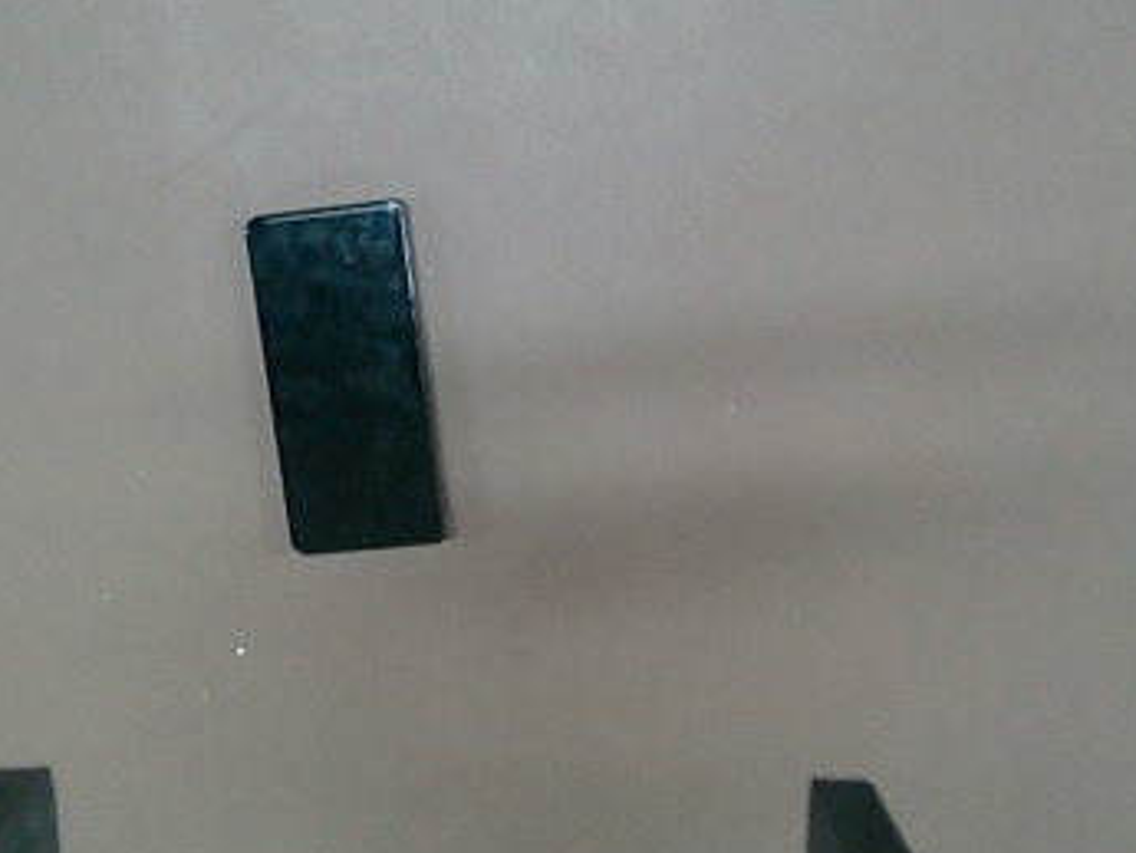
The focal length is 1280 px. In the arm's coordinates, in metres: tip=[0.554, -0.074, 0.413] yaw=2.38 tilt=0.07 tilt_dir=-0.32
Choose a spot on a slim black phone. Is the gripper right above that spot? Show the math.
Slim black phone: at (334, 275)
Going straight down, the gripper lands at: (550, 343)
Gap right in the image ≈ -0.097 m
Gap up in the image ≈ 0.032 m
Image right, in the arm's axes = (cos(yaw), sin(yaw)) = (cos(2.38), sin(2.38)) = (-0.724, 0.690)
Image up, in the arm's axes = (-sin(yaw), cos(yaw)) = (-0.690, -0.724)
Move = gap right * image right + gap up * image up = -0.097 * (-0.724, 0.690) + 0.032 * (-0.690, -0.724) = (0.048, -0.090) m
New position = tip + move = (0.554, -0.074) + (0.048, -0.090) = (0.602, -0.164) m
Distance to move = sqrt(0.048^2 + (-0.090)^2) = 0.102 m
Lined up (within 0.02 m)? 0.102 >= 0.02, so no
